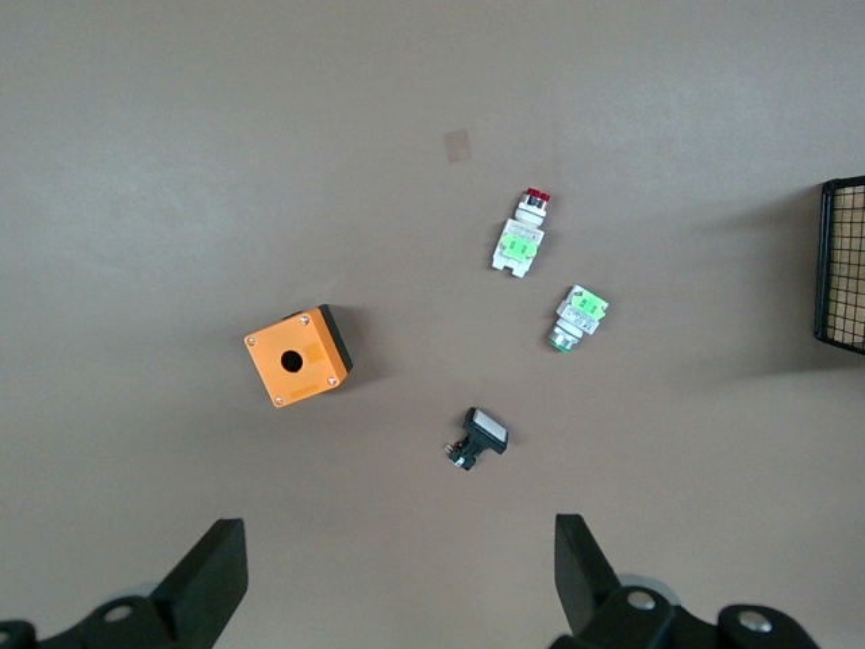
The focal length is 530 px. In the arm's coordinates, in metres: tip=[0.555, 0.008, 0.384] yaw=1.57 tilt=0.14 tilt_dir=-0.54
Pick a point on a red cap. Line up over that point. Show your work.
Red cap: at (538, 196)
Going straight down, the gripper lands at: (454, 311)
Offset right in the picture: about 0.082 m
Offset up in the picture: about 0.113 m
Picture right, in the arm's axes = (cos(yaw), sin(yaw)) = (cos(1.57), sin(1.57)) = (0.001, 1.000)
Picture up, in the arm's axes = (-sin(yaw), cos(yaw)) = (-1.000, 0.001)
Move = offset right * picture right + offset up * picture up = 0.082 * (0.001, 1.000) + 0.113 * (-1.000, 0.001) = (-0.113, 0.082) m
New position = tip + move = (0.555, 0.008) + (-0.113, 0.082) = (0.442, 0.090) m
Distance to move = sqrt((-0.113)^2 + 0.082^2) = 0.140 m
Lined up before the move (within 0.02 m)? 0.140 >= 0.02, so no
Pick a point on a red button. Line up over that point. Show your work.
Red button: at (521, 237)
Going straight down, the gripper lands at: (454, 311)
Offset right in the picture: about 0.066 m
Offset up in the picture: about 0.076 m
Picture right, in the arm's axes = (cos(yaw), sin(yaw)) = (cos(1.57), sin(1.57)) = (0.001, 1.000)
Picture up, in the arm's axes = (-sin(yaw), cos(yaw)) = (-1.000, 0.001)
Move = offset right * picture right + offset up * picture up = 0.066 * (0.001, 1.000) + 0.076 * (-1.000, 0.001) = (-0.076, 0.066) m
New position = tip + move = (0.555, 0.008) + (-0.076, 0.066) = (0.479, 0.074) m
Distance to move = sqrt((-0.076)^2 + 0.066^2) = 0.101 m
Lined up before the move (within 0.02 m)? 0.101 >= 0.02, so no
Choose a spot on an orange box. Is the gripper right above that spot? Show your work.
Orange box: at (295, 357)
Going straight down, the gripper lands at: (454, 311)
Offset right in the picture: about -0.155 m
Offset up in the picture: about -0.037 m
Picture right, in the arm's axes = (cos(yaw), sin(yaw)) = (cos(1.57), sin(1.57)) = (0.001, 1.000)
Picture up, in the arm's axes = (-sin(yaw), cos(yaw)) = (-1.000, 0.001)
Move = offset right * picture right + offset up * picture up = -0.155 * (0.001, 1.000) + (-0.037) * (-1.000, 0.001) = (0.037, -0.155) m
New position = tip + move = (0.555, 0.008) + (0.037, -0.155) = (0.592, -0.147) m
Distance to move = sqrt(0.037^2 + (-0.155)^2) = 0.159 m
Lined up (within 0.02 m)? 0.159 >= 0.02, so no
